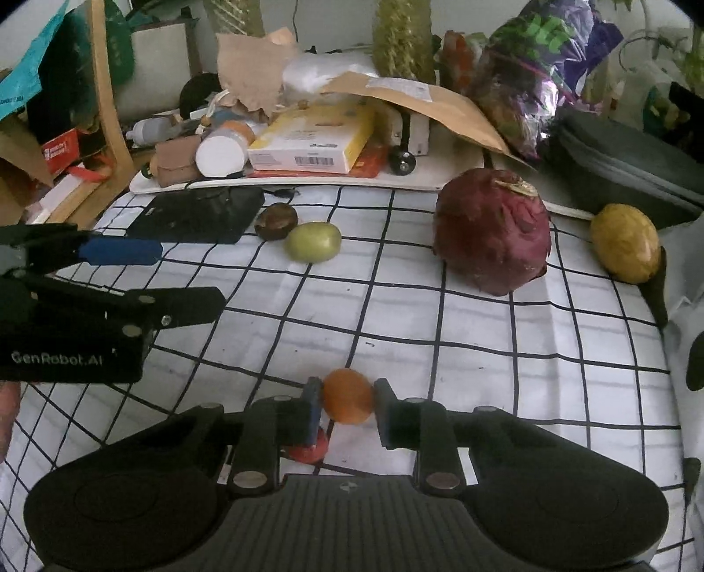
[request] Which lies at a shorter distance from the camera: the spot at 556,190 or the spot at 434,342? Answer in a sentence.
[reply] It's the spot at 434,342.
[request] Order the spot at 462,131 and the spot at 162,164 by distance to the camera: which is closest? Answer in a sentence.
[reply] The spot at 462,131 is closest.
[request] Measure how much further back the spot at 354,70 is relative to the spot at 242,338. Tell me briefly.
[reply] 114 millimetres farther.
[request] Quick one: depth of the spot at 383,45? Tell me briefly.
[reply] About 298 millimetres.
